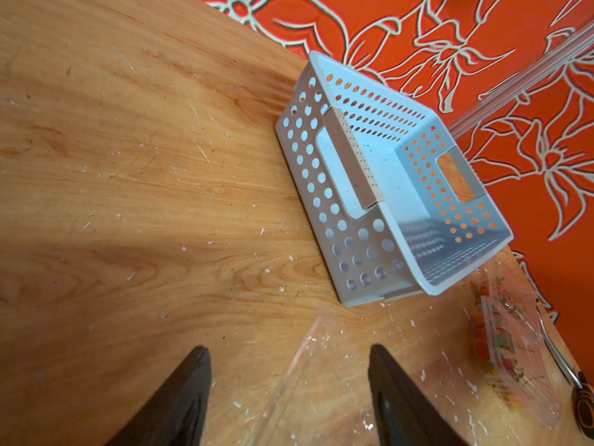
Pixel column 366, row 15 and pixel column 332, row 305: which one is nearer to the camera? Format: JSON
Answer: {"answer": "pixel column 332, row 305"}
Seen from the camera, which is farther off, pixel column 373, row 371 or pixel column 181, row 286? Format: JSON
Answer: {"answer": "pixel column 181, row 286"}
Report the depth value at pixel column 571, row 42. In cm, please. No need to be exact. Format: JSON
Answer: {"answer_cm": 56}
